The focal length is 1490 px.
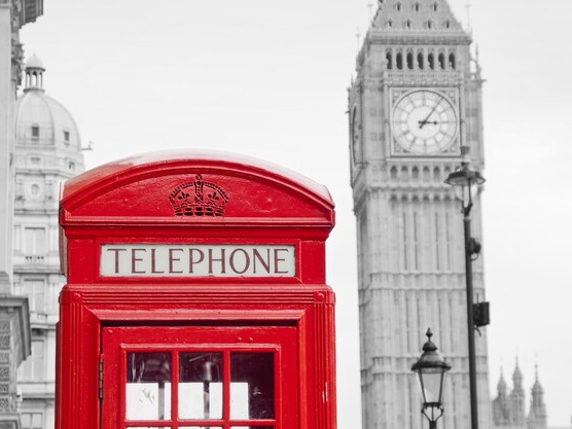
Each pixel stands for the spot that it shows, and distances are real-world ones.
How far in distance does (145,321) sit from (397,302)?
227 feet

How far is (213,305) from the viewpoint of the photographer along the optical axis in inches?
183

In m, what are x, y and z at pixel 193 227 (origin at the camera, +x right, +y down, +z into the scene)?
(-0.29, 0.04, 4.69)

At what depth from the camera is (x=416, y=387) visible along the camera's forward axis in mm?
71841

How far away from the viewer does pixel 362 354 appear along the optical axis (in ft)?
256

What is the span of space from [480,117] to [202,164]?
69971 millimetres

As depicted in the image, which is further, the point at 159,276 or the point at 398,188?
the point at 398,188

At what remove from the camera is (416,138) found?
241 ft

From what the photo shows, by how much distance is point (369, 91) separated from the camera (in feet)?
243

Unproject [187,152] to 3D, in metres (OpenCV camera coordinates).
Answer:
(-0.32, -0.20, 4.85)

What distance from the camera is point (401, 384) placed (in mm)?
72220

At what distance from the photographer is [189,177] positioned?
15.7 feet

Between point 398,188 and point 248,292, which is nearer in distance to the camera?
point 248,292

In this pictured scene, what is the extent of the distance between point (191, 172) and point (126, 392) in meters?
0.74

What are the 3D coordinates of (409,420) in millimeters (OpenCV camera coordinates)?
(6002, 9962, 71968)

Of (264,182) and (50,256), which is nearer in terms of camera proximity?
(264,182)

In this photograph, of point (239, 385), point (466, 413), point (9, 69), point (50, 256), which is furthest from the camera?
point (466, 413)

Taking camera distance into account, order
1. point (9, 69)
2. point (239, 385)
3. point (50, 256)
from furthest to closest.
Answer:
point (50, 256) > point (9, 69) > point (239, 385)

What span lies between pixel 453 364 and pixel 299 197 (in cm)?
6882

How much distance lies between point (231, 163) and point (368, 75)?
228ft

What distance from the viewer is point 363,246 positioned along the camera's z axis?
77541mm

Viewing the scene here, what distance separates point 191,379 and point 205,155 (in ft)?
2.43

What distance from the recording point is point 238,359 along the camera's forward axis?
4634 mm
